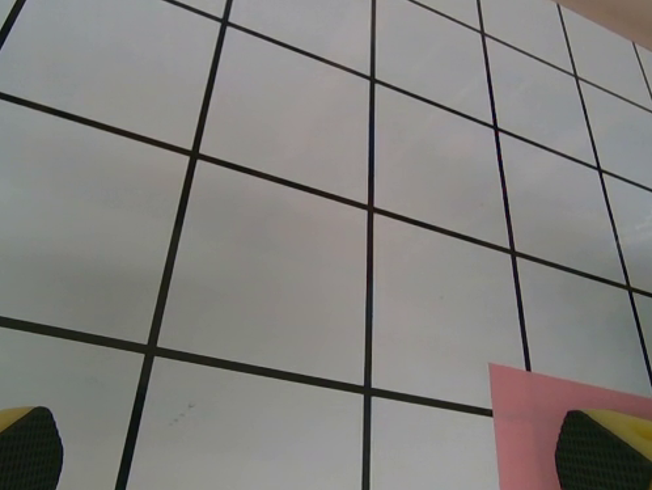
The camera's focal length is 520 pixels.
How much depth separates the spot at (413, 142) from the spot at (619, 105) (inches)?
About 5in.
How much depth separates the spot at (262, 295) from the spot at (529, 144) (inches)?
About 6in.
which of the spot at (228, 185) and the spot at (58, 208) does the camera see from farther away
The spot at (228, 185).
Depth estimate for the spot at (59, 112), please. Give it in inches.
About 9in.
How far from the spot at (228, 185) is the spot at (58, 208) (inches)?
About 3in.
